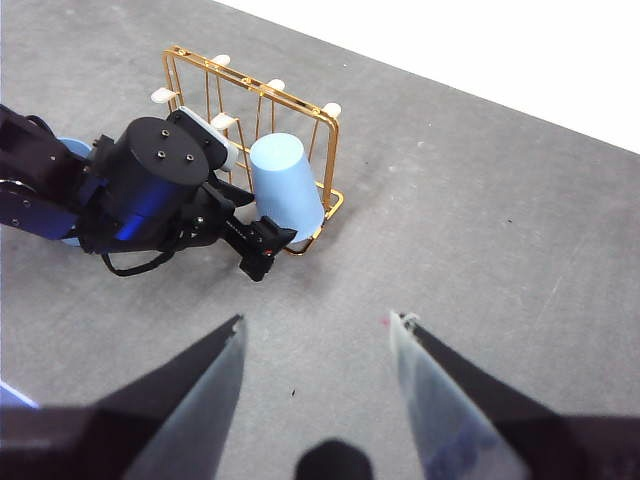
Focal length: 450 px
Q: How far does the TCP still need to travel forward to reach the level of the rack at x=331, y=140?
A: 37.7 cm
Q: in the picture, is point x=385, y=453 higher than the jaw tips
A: no
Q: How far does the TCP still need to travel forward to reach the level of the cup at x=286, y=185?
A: 33.4 cm
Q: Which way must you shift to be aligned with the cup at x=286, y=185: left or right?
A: left
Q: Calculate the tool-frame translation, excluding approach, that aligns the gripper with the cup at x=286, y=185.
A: 4.2 cm to the left; 4.4 cm down
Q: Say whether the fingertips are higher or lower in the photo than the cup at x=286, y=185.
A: lower
